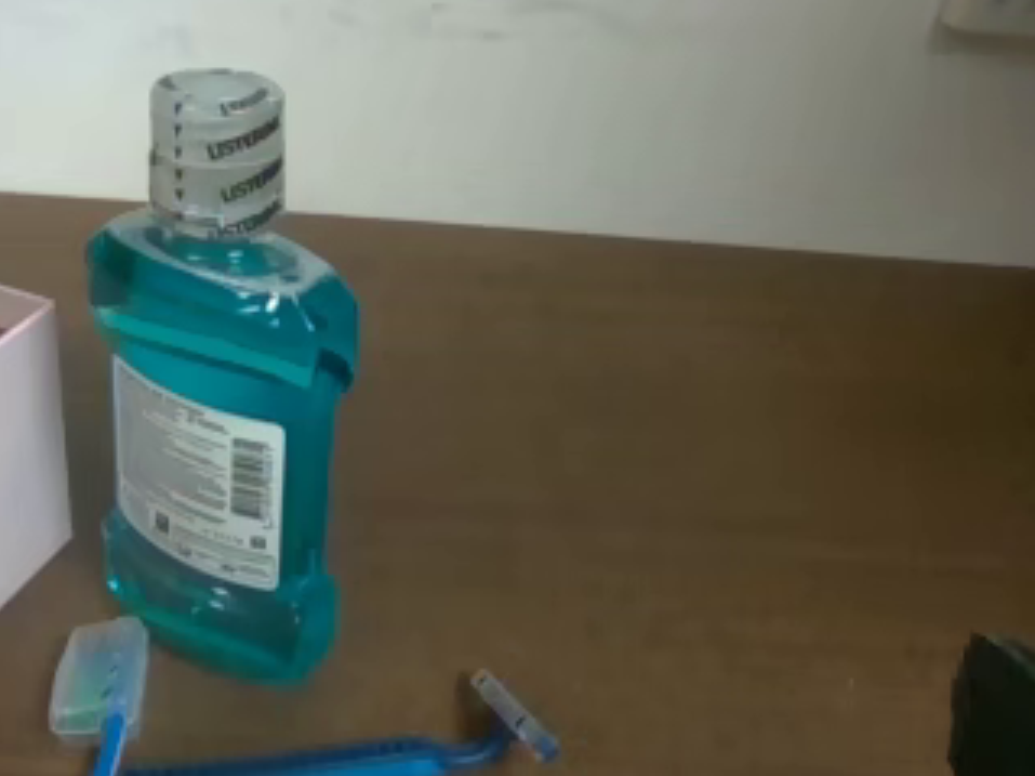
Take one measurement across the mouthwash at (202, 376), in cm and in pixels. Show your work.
Real span ≈ 6.5 cm
Edge pixels: (115, 376), (352, 376)
Apparent span = 352 - 115 = 237 px
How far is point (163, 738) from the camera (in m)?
0.29
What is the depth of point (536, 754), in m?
0.29
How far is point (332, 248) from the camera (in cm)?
59.0
